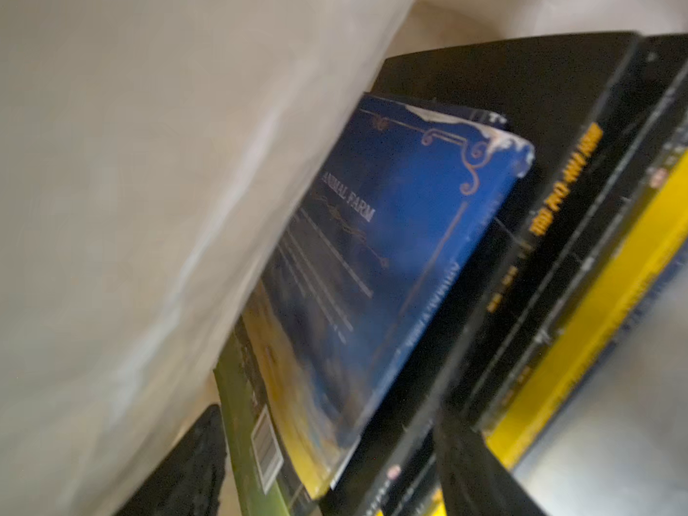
Prompt: If an object at the centre and the black book at <544, 193> were listed from right to left, would the black book at <544, 193> be listed after or before the centre object?
(a) before
(b) after
Response: (a)

Prompt: If the image is read out row by row starting from the top, is the yellow book at <624, 293> reached before the black book at <544, 193>?
(a) yes
(b) no
Response: (b)

Prompt: If you faced the camera, which of your ears, right or left, would be nearer to the black book at <544, 193>?
(a) right
(b) left
Response: (b)

Prompt: Reading the photo row by row from the top, which of the yellow book at <624, 293> or the black book at <544, 193> would you reach first?
(a) the yellow book
(b) the black book
Response: (b)

